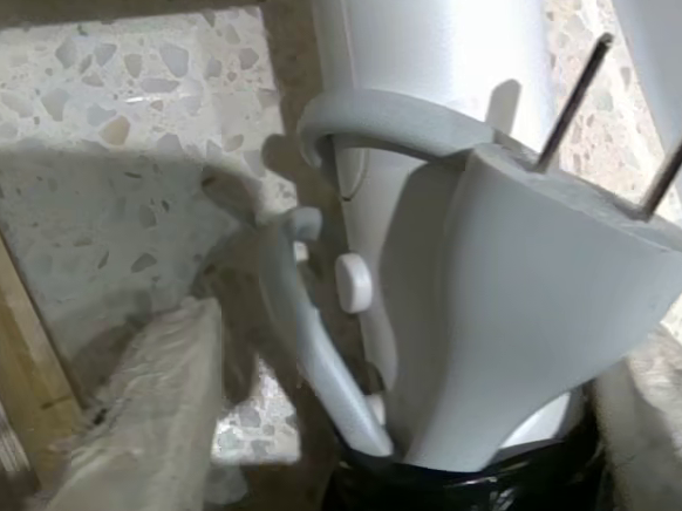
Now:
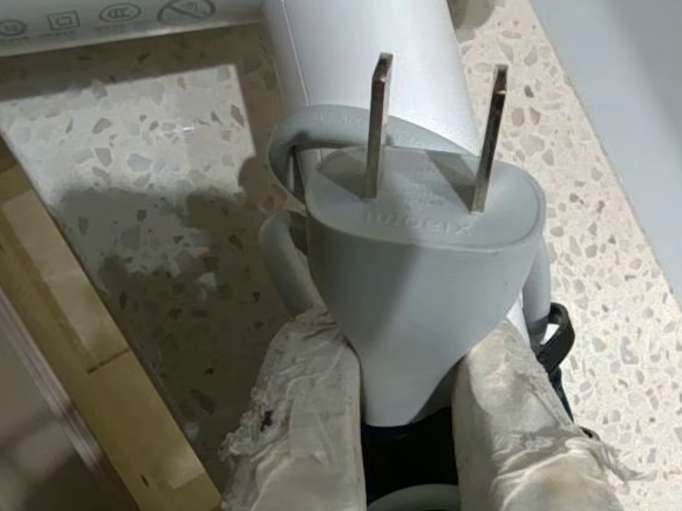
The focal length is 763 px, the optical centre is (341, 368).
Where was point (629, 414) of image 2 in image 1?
out of view
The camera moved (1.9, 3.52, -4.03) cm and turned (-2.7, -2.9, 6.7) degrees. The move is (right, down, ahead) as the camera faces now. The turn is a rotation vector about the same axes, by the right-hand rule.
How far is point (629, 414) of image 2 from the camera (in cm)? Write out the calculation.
Match in image 1: out of view, so can't triangulate
Estimated depth ~ 22.1 cm
